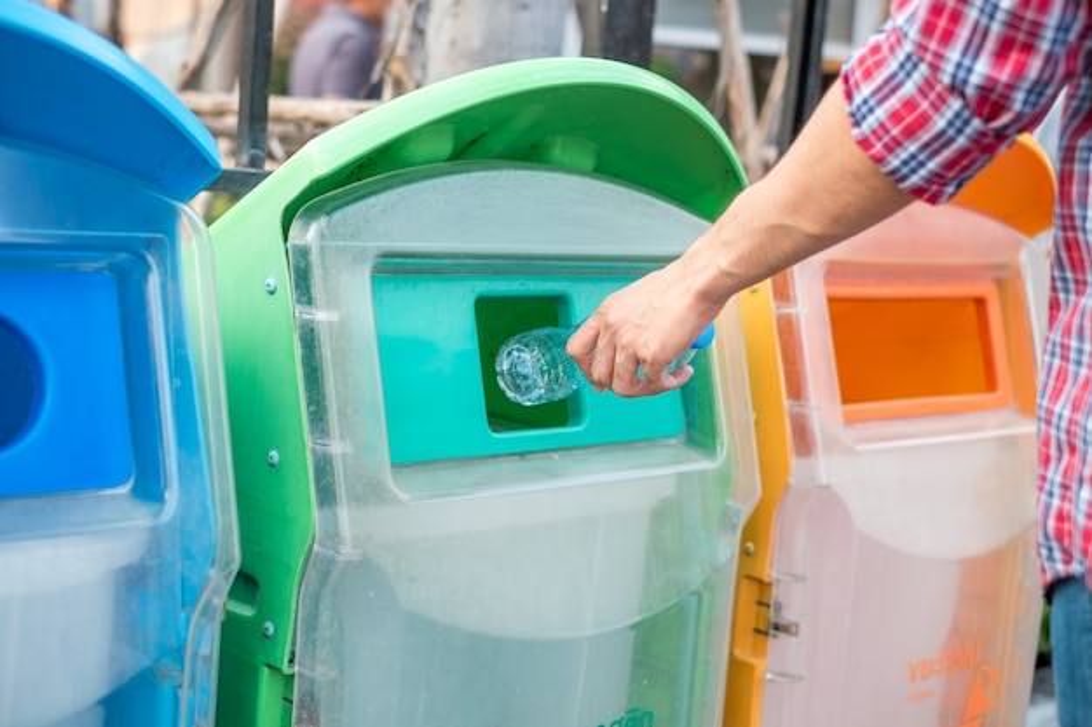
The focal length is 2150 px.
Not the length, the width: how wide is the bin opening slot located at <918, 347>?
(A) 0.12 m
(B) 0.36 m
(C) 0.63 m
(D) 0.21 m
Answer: D
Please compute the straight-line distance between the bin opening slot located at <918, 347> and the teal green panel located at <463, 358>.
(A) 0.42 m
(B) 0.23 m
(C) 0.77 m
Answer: C
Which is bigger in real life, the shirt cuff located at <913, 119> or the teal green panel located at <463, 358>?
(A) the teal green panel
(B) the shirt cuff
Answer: A
